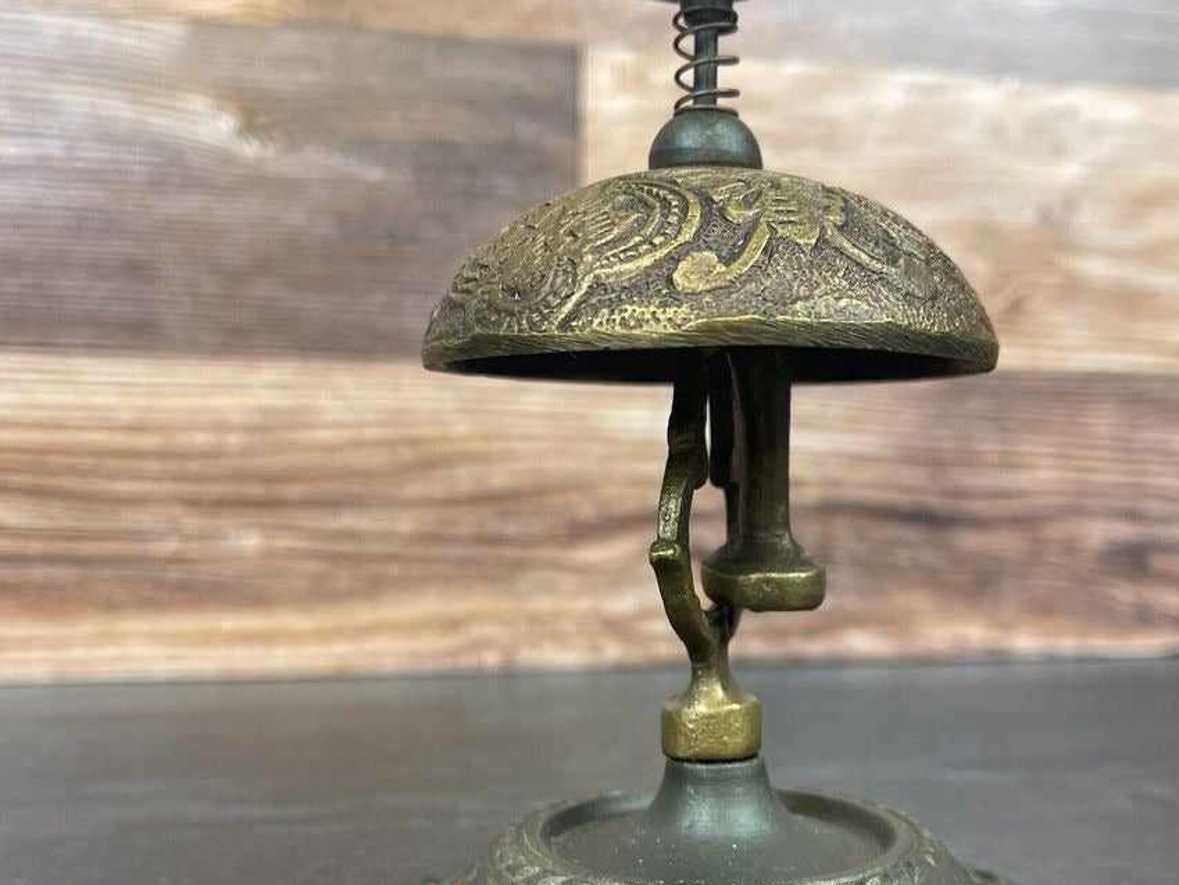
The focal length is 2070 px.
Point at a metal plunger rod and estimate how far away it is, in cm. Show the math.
Pixel: (764, 442)
Endpoints: (761, 350), (767, 539)
Span in the image = √((767 - 761)² + (539 - 350)²) = 189 px
Physical span ≈ 2.5 cm
Depth = focal length × physical span / span in the image = 2070 × 2.5 / 189 = 27.4 cm
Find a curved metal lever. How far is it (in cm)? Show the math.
Pixel: (696, 627)
Endpoints: (676, 379), (713, 760)
Span in the image = √((713 - 676)² + (760 - 379)²) = 383 px
Physical span ≈ 5.0 cm
Depth = focal length × physical span / span in the image = 2070 × 5.0 / 383 = 27.0 cm
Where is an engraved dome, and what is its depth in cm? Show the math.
Pixel: (707, 282)
Endpoints: (453, 282), (974, 291)
Span in the image = √((974 - 453)² + (291 - 282)²) = 521 px
Physical span ≈ 6.2 cm
Depth = focal length × physical span / span in the image = 2070 × 6.2 / 521 = 24.6 cm
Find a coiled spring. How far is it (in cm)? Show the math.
Pixel: (703, 59)
Endpoints: (697, 106), (706, 7)
Span in the image = √((706 - 697)² + (106 - 7)²) = 99 px
Physical span ≈ 1.3 cm
Depth = focal length × physical span / span in the image = 2070 × 1.3 / 99 = 27.2 cm
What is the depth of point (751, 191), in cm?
25.1
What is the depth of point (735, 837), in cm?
27.2
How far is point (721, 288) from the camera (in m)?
0.238
